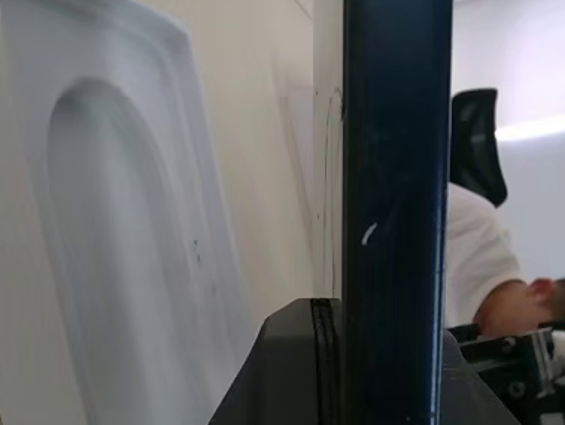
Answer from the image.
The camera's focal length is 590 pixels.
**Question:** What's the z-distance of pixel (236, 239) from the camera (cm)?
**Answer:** 26.3 cm or so.

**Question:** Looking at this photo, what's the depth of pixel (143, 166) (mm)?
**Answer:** About 198 mm.

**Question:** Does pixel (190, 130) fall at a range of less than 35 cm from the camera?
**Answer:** yep

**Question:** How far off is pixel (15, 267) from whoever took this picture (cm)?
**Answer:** Approximately 12.5 cm.

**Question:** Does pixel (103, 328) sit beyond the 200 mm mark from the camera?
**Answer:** nope

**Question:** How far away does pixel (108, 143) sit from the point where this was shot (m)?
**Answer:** 0.180 m.

